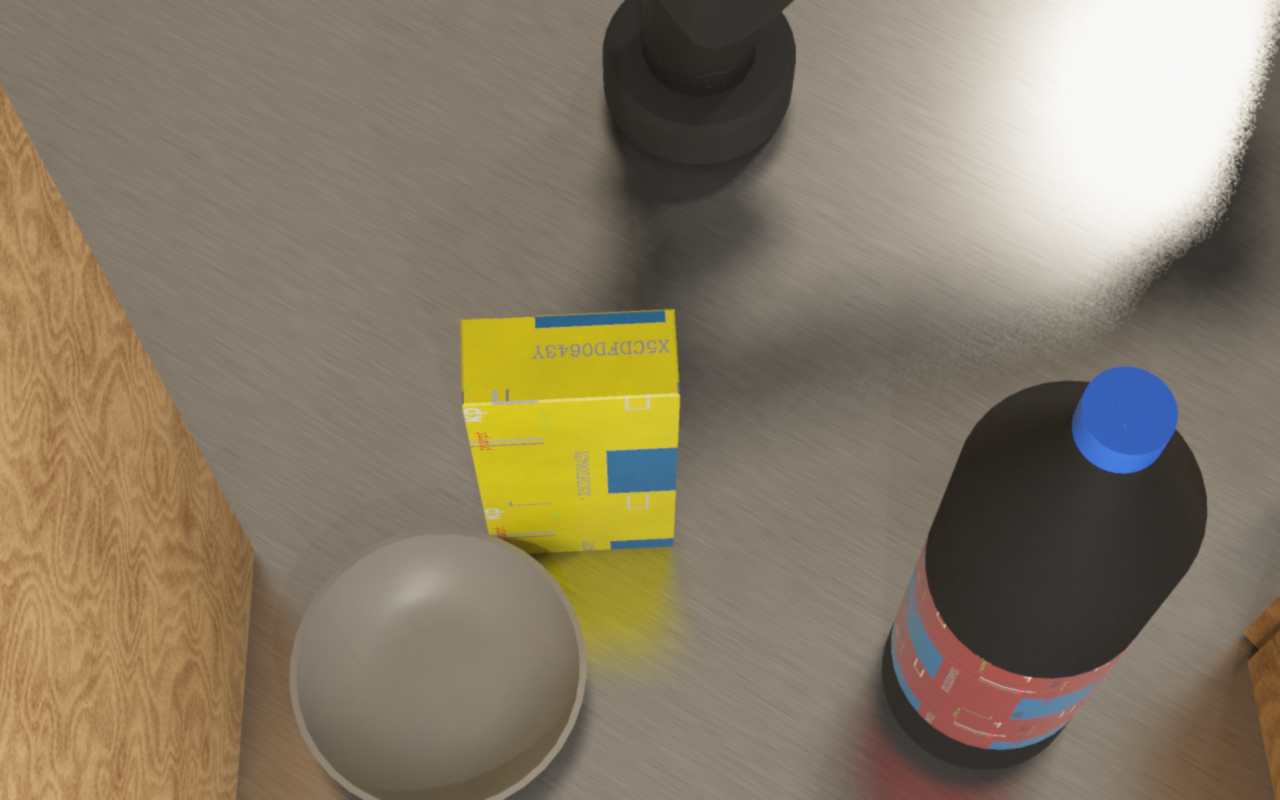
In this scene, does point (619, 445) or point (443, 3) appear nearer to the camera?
point (619, 445)

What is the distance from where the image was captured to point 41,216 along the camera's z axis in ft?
2.012

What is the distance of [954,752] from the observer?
893 mm

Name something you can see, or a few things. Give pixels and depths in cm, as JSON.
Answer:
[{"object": "box", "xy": [574, 427], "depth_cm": 80.9}]

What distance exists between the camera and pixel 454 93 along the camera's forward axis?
41.15 inches

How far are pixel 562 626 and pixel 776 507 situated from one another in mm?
120

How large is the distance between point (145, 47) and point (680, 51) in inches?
11.30

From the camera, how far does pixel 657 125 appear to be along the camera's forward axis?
1001mm

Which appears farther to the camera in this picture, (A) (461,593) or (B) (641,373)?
(A) (461,593)

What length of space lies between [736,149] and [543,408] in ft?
0.903

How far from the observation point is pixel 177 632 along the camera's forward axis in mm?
792

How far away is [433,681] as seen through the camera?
0.922 m

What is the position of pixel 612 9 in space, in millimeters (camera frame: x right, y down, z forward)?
(-14, -202, 1065)

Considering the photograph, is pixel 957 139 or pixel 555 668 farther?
pixel 957 139

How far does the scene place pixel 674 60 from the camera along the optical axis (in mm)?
979

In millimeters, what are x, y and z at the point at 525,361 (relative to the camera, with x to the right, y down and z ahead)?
(-44, -15, 790)

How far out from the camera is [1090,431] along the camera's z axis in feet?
2.094

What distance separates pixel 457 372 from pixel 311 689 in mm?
172
